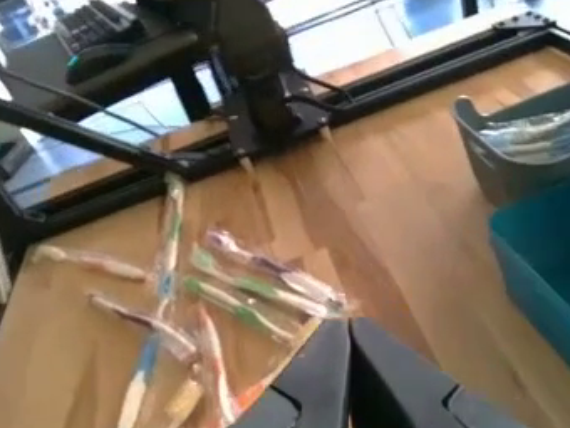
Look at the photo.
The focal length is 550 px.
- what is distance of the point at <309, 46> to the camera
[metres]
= 3.486
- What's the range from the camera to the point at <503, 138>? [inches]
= 18.9
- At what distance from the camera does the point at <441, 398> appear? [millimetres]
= 69
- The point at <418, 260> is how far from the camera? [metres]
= 0.462
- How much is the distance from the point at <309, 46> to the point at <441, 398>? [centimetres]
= 358.7
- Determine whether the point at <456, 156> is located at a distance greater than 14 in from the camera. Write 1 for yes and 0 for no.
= 1
